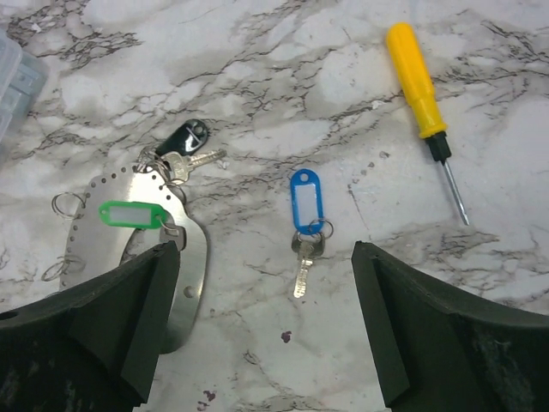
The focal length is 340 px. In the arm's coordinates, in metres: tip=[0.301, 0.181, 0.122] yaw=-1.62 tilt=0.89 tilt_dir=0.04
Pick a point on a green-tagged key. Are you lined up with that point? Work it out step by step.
Green-tagged key: pixel (138, 215)
Going straight down, the gripper lands at: (287, 236)
Offset right in the picture: about -0.114 m
Offset up in the picture: about 0.019 m
Picture right, in the arm's axes = (cos(yaw), sin(yaw)) = (cos(-1.62), sin(-1.62)) = (-0.049, -0.999)
Picture up, in the arm's axes = (-sin(yaw), cos(yaw)) = (0.999, -0.049)
Move = offset right * picture right + offset up * picture up = -0.114 * (-0.049, -0.999) + 0.019 * (0.999, -0.049) = (0.025, 0.113) m
New position = tip + move = (0.301, 0.181) + (0.025, 0.113) = (0.326, 0.294) m
Distance to move = sqrt(0.025^2 + 0.113^2) = 0.116 m
Lined up (within 0.02 m)? 0.116 >= 0.02, so no
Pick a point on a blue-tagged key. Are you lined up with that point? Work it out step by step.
Blue-tagged key: pixel (307, 210)
Going straight down, the gripper lands at: (287, 236)
Offset right in the picture: about 0.016 m
Offset up in the picture: about 0.020 m
Picture right, in the arm's axes = (cos(yaw), sin(yaw)) = (cos(-1.62), sin(-1.62)) = (-0.049, -0.999)
Picture up, in the arm's axes = (-sin(yaw), cos(yaw)) = (0.999, -0.049)
Move = offset right * picture right + offset up * picture up = 0.016 * (-0.049, -0.999) + 0.020 * (0.999, -0.049) = (0.019, -0.017) m
New position = tip + move = (0.301, 0.181) + (0.019, -0.017) = (0.320, 0.164) m
Distance to move = sqrt(0.019^2 + (-0.017)^2) = 0.025 m
Lined up (within 0.02 m)? 0.025 >= 0.02, so no
